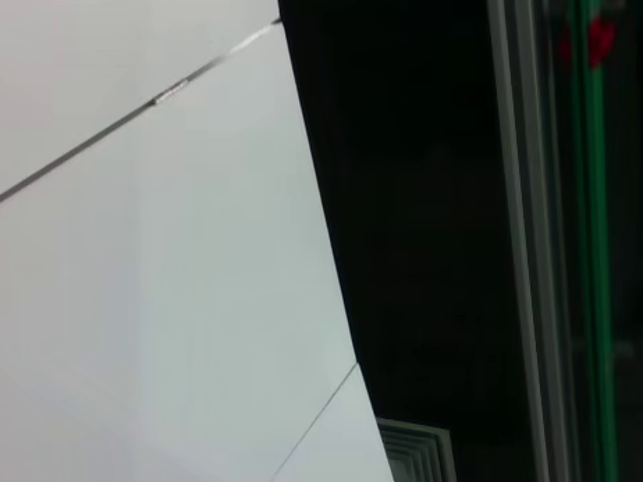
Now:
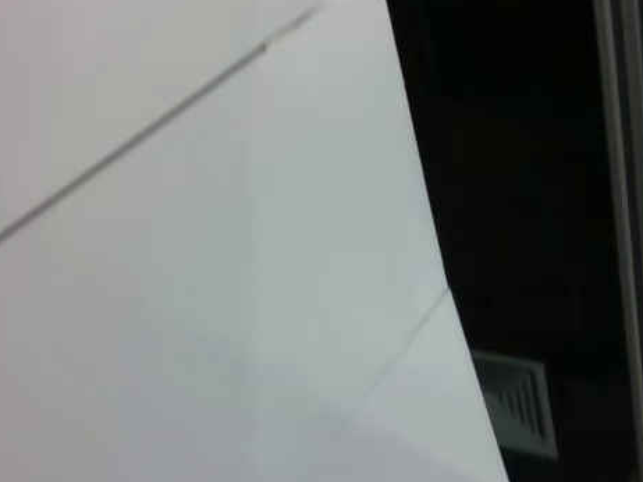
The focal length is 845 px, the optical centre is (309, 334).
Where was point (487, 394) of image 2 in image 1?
[395, 467]
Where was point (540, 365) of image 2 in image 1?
[446, 433]
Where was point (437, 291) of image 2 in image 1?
[346, 368]
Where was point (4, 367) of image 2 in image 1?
out of view
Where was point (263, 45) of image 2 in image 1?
[153, 101]
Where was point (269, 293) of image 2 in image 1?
[158, 369]
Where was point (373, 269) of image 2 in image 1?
[277, 342]
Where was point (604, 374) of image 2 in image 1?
[508, 441]
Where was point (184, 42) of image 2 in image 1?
[61, 88]
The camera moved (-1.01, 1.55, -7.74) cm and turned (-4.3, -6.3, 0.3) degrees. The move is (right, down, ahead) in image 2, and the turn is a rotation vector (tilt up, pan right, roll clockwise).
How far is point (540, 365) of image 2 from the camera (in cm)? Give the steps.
Match in image 1: (446, 433)
Lens distortion: small
Corrected for the turn = (446, 433) rotated by (4.3, 6.3, -0.3) degrees = (543, 370)
Disparity in y = 370 - 365 = 5 px, too small to triangulate
Depth by eye ~ 371.5 cm
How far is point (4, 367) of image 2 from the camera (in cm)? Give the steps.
Match in image 1: out of view, so can't triangulate
Depth by eye ~ 56.9 cm
